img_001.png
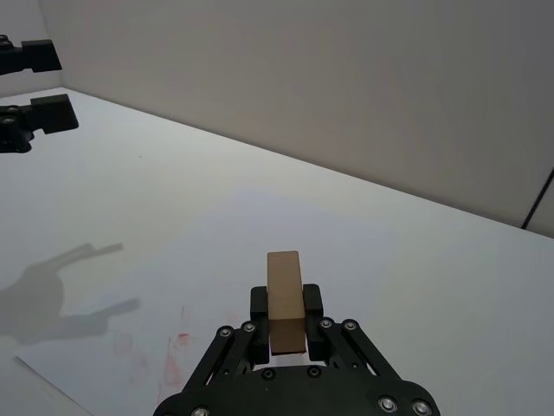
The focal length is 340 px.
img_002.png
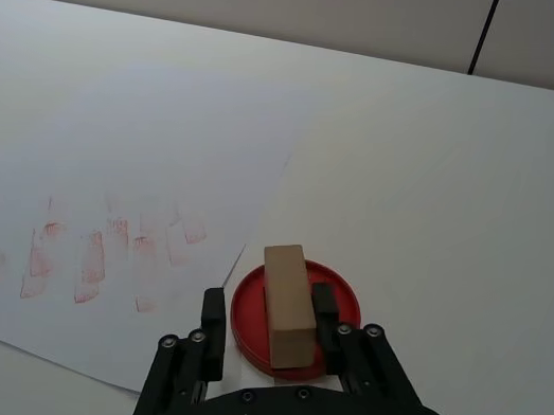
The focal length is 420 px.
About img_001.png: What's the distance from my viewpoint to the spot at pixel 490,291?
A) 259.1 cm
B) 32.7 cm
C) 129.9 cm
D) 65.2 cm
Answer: B) 32.7 cm
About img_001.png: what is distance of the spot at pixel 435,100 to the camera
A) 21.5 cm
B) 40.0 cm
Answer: B) 40.0 cm
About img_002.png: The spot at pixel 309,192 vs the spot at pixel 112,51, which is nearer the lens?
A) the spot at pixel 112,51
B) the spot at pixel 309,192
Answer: B) the spot at pixel 309,192
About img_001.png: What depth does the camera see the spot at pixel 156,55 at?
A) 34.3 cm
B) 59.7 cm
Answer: B) 59.7 cm
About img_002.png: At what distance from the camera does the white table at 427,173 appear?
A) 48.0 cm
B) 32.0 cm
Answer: B) 32.0 cm
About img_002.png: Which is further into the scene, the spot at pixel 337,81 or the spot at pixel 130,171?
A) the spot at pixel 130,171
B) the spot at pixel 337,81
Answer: B) the spot at pixel 337,81
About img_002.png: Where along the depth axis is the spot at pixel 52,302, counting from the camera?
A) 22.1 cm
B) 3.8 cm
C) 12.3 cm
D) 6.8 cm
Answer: A) 22.1 cm
